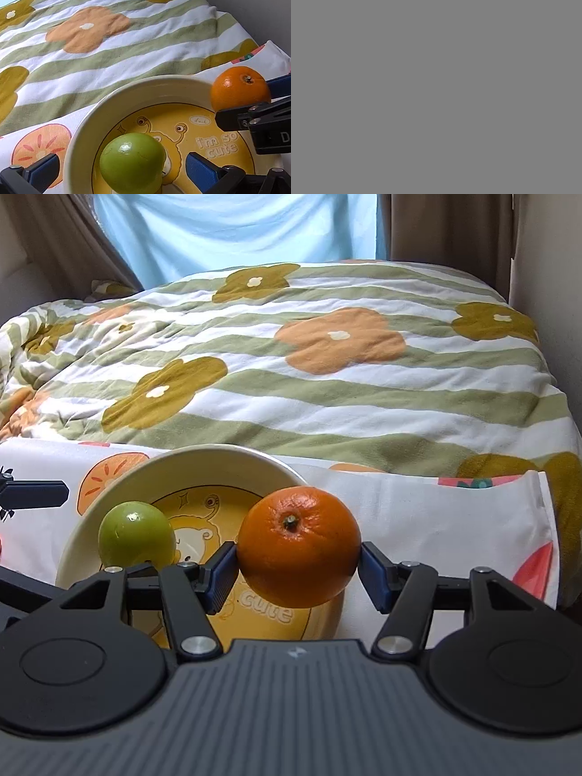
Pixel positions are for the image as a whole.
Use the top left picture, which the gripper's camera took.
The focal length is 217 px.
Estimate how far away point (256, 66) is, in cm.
27.5
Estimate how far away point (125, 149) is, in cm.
15.8
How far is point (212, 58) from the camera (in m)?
0.548
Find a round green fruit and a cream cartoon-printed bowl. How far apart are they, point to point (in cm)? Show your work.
Round green fruit: pixel (132, 164), depth ≈ 15.2 cm
Cream cartoon-printed bowl: pixel (80, 137), depth ≈ 20.2 cm
Offset across the image ≈ 4.9 cm
Depth offset = 20.2 − 15.2 = 5.0 cm
Straight-line distance = √(offset across the image² + depth offset²) = √(4.9² + 5.0²) = 7.0 cm
